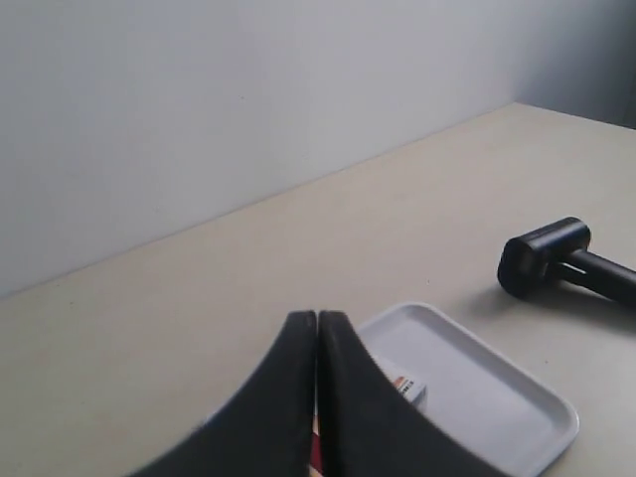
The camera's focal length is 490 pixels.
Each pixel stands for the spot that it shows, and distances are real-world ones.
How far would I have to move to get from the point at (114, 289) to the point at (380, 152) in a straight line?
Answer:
47.9 cm.
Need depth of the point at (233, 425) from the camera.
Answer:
7.0 cm.
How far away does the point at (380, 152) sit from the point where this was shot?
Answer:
84.6 cm.
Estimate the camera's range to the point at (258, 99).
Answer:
66.5 cm.
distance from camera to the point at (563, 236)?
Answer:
49.2 cm.
